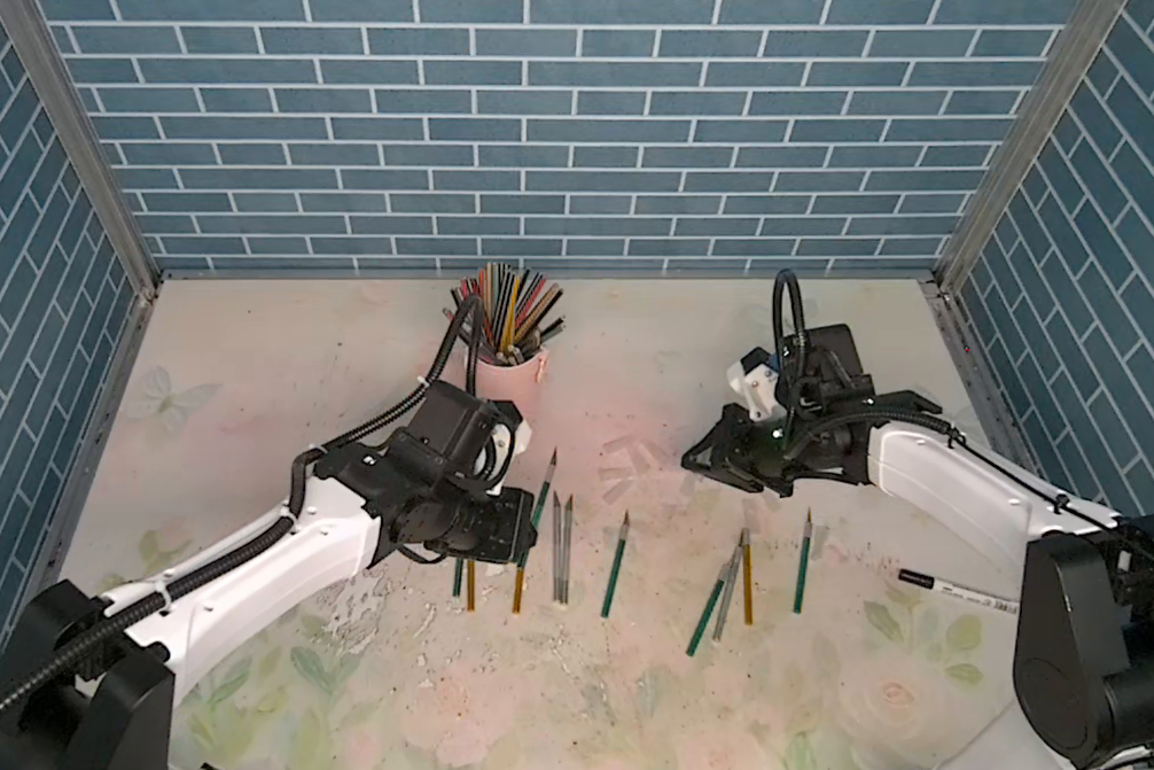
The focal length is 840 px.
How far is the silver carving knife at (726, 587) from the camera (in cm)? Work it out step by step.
Edge pixels: (713, 637), (738, 537)
Real span ≈ 11.5 cm
Span in pixels = √((738 − 713)² + (637 − 537)²) = 103 px
Distance = focal length × real span / span in pixels = 840 × 11.5 / 103 = 93.8 cm
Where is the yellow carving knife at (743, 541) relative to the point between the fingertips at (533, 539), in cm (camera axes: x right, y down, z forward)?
24.3, 3.0, 13.0
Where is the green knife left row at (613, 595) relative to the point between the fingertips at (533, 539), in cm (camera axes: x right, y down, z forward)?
8.8, 8.0, 8.9
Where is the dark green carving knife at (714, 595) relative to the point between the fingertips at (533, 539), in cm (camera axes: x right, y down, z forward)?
19.9, 8.0, 8.9
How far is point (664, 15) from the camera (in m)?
0.96
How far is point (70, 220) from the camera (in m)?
1.07
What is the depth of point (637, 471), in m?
1.03
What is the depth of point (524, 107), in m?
1.05
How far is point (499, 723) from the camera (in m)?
0.84
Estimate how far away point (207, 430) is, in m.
1.07
